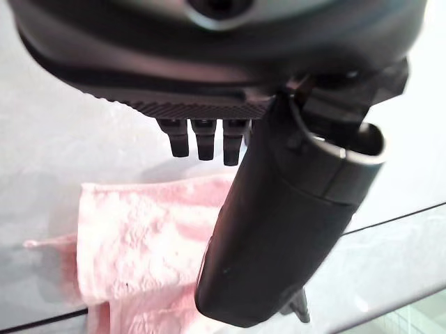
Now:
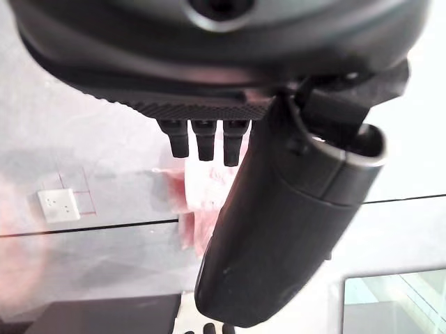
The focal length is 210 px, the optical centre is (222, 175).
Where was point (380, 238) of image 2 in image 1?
out of view
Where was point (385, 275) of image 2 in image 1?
out of view
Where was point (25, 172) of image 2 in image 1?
[70, 194]
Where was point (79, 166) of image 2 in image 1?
moved
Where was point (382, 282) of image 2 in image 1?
out of view
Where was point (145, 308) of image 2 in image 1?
out of view
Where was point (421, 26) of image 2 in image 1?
on the gripper
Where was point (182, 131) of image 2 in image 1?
on the gripper
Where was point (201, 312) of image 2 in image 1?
on the gripper
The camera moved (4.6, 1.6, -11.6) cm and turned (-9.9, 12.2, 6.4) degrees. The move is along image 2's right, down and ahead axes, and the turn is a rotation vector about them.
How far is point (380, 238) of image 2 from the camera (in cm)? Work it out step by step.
In image 1: out of view, so can't triangulate
Depth ≈ 60.2 cm
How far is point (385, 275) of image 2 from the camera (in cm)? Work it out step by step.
In image 1: out of view, so can't triangulate
Depth ≈ 63.7 cm
